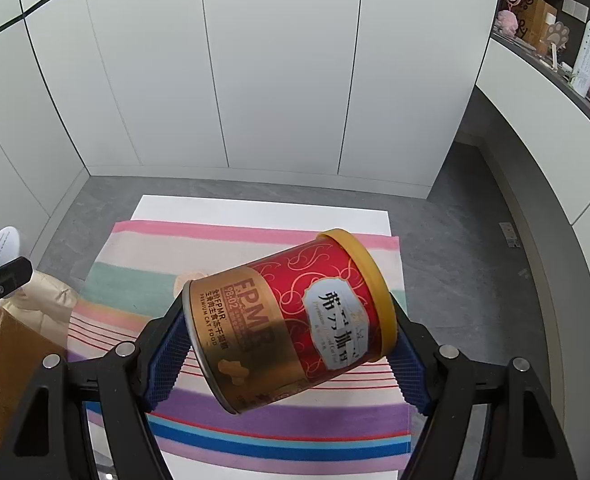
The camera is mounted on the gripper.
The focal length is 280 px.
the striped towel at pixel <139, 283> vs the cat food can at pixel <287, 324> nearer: the cat food can
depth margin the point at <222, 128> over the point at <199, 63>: 23 cm
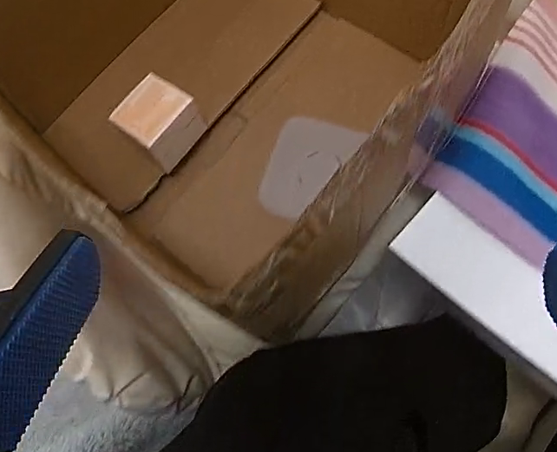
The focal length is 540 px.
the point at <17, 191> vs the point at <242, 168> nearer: the point at <17, 191>
